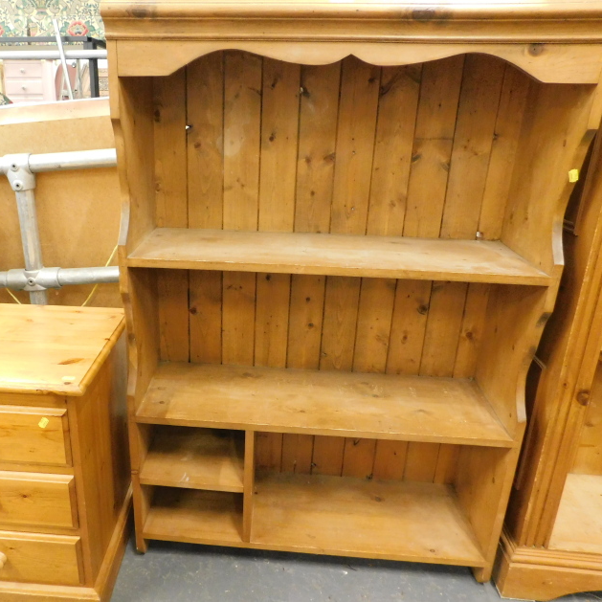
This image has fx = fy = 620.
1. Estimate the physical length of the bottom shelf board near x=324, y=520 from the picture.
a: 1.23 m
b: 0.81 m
b
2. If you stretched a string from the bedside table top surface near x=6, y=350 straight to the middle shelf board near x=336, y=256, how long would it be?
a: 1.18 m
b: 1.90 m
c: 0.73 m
c
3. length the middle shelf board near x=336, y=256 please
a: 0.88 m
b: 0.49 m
a
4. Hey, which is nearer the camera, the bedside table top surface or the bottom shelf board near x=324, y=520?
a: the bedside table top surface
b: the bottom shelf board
a
